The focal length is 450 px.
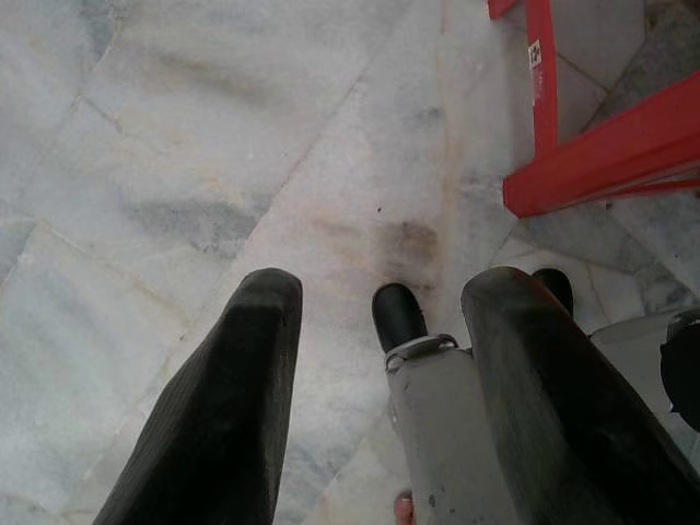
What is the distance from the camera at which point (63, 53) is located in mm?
633

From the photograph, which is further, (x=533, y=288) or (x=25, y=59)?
(x=25, y=59)

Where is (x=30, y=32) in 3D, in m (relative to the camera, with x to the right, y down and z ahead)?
(-0.466, -0.331, 0.632)

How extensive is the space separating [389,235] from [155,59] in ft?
1.389

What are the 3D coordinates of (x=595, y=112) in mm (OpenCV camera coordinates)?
(343, -213, 623)

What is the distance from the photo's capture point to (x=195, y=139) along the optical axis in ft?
2.094

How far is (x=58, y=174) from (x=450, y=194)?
576 millimetres

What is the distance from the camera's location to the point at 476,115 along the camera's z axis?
2.074ft

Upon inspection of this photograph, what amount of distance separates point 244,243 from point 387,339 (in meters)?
0.250

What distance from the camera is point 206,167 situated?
0.641 m

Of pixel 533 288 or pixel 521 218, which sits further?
pixel 521 218

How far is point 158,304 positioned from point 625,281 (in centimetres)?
69.5

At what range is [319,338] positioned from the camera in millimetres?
656

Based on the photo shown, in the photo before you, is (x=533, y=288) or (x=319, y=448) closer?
(x=533, y=288)

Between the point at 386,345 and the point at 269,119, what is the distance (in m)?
0.362

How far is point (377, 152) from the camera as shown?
63.7 cm

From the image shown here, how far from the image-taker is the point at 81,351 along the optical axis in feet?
2.175

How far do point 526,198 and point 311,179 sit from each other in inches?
11.79

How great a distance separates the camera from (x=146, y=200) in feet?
2.117

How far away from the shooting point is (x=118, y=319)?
2.160 ft

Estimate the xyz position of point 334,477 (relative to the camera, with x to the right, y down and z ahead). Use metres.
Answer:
(-0.030, 0.329, 0.671)
